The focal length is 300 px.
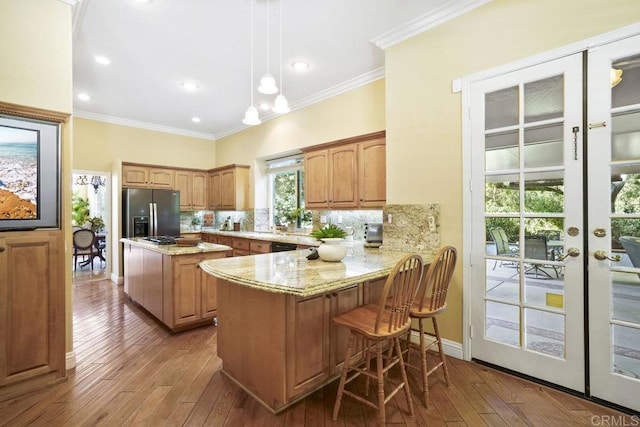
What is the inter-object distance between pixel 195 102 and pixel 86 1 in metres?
2.34

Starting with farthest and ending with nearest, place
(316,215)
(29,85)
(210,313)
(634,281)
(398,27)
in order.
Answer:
(316,215) > (210,313) > (398,27) > (29,85) > (634,281)

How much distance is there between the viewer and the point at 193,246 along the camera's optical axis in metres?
3.54

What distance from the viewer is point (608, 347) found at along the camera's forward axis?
6.50 feet

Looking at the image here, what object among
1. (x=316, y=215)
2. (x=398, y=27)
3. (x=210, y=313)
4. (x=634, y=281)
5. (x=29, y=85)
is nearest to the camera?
(x=634, y=281)

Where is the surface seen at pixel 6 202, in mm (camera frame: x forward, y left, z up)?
(2100, 2219, 78)

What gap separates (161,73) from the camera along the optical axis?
3.88m

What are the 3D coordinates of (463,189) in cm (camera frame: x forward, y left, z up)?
(261, -126, 21)

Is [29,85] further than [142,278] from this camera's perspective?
No

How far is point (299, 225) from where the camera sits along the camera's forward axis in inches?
211

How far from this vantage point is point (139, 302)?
13.1 feet

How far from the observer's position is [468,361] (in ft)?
8.50

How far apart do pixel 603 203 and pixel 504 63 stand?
50.9 inches

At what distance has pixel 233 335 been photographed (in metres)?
2.21

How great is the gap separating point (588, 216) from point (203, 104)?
516 centimetres

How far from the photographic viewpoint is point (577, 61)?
2.10 metres

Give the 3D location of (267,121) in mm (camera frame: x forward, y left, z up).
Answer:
(5598, 991, 1736)

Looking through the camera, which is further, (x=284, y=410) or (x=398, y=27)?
(x=398, y=27)

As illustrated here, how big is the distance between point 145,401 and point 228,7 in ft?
10.6

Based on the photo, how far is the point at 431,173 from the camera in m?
2.82

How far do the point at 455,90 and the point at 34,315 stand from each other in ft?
12.6

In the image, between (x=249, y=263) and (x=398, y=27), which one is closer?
(x=249, y=263)

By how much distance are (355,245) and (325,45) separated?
91.0 inches
